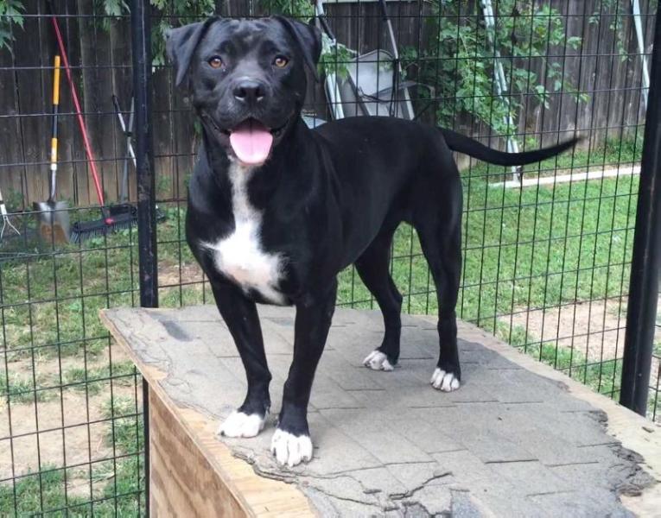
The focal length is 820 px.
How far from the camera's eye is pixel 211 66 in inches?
76.0

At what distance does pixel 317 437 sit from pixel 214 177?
746 millimetres

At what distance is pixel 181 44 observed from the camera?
6.61 ft

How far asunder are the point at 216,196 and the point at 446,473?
91 cm

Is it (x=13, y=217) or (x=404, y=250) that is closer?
(x=13, y=217)

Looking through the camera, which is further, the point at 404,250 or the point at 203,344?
the point at 404,250

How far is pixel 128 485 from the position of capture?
3357 mm

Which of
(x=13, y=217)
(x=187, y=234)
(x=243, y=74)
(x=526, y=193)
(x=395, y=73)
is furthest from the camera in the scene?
(x=526, y=193)

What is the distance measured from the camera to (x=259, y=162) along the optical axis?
75.4 inches

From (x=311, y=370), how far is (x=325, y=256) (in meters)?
0.30

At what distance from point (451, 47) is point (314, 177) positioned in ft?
15.4

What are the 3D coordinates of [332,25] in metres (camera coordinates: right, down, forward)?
(0.01, -1.60, 5.64)

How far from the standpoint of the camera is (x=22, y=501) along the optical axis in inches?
125

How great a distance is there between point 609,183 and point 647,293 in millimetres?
4340

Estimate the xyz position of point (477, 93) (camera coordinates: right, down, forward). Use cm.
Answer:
(106, -120, 595)

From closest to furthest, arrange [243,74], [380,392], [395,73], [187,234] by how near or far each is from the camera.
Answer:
[243,74], [187,234], [380,392], [395,73]

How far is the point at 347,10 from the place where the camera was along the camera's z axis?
6141 mm

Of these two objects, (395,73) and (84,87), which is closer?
(395,73)

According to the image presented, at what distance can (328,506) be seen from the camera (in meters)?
1.86

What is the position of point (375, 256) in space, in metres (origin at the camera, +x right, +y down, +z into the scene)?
(0.16, -0.01, 2.98)

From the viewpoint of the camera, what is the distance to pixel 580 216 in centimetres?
676

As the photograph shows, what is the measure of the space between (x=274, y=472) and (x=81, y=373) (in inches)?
91.0

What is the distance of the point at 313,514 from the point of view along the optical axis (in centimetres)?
183
